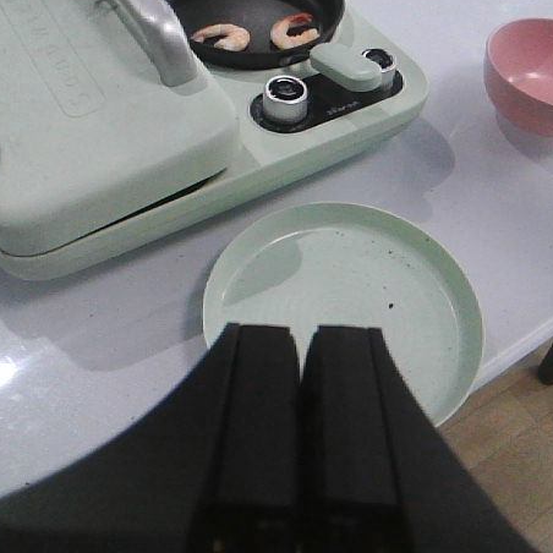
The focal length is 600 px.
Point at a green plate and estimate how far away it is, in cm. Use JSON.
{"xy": [318, 264], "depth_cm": 43.5}
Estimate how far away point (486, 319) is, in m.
0.424
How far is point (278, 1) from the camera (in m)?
0.553
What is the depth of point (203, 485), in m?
0.068
